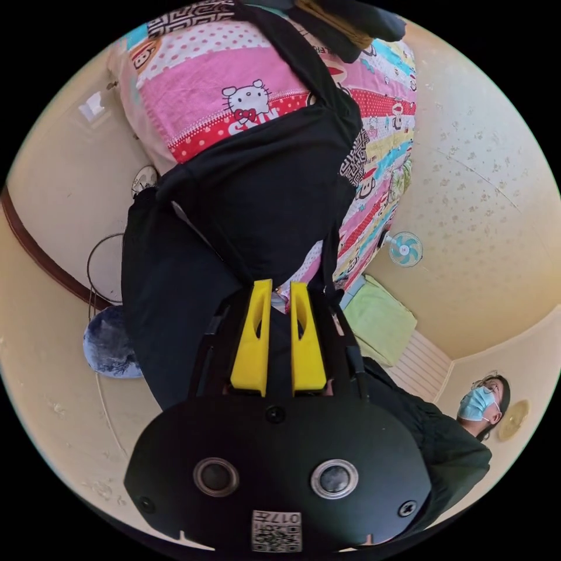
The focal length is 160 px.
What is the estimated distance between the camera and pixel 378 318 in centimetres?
233.0

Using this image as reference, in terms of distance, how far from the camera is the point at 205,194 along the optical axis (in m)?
0.239

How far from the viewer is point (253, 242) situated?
0.384m

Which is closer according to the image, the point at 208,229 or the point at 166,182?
the point at 166,182

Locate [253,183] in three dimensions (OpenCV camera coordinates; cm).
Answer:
(-5.7, -19.7, 27.8)

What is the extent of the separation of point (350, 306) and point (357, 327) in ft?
1.148

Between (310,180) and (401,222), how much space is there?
1.840 metres

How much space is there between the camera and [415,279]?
192.4 cm

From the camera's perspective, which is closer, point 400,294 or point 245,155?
point 245,155

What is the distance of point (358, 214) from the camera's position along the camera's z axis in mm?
796

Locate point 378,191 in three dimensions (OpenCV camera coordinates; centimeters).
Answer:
(60.4, -60.1, 83.7)

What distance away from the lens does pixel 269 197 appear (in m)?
0.325

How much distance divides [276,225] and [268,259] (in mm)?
97

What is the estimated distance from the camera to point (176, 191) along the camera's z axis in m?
0.196

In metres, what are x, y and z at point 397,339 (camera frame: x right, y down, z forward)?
(1.807, 0.825, 2.168)

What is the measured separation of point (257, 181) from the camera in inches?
11.08

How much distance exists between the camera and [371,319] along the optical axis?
234.1cm

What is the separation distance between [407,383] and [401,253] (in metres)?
2.252

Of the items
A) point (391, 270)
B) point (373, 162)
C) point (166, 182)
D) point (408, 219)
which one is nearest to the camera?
point (166, 182)

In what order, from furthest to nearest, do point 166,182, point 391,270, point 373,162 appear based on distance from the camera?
point 391,270, point 373,162, point 166,182

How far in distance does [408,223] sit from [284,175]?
6.315 feet

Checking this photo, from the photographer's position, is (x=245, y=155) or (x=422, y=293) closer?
(x=245, y=155)

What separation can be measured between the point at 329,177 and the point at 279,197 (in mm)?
221
